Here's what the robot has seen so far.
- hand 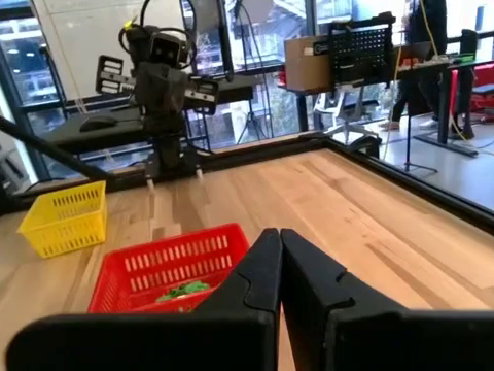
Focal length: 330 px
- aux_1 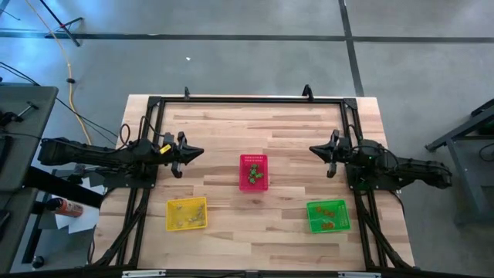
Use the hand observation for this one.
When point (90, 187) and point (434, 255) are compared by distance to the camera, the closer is point (434, 255).
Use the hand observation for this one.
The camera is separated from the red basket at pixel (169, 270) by 38.4cm.
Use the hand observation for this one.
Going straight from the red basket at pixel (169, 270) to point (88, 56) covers 311.7cm.
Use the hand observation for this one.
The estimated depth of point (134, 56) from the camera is 56.0cm.
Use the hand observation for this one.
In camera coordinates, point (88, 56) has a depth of 293.1cm.
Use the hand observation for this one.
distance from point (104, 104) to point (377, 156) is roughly 292.3cm
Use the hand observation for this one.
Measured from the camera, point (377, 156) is 71.9cm away.
